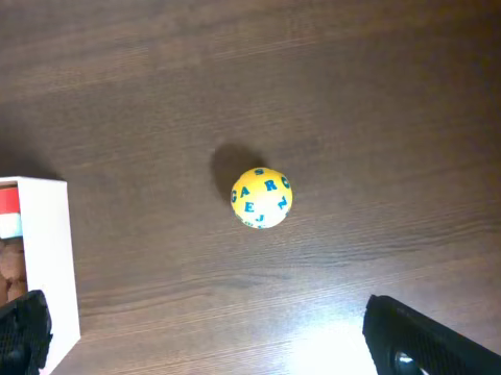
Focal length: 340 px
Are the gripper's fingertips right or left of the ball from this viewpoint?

Left

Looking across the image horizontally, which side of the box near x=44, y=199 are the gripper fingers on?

Right

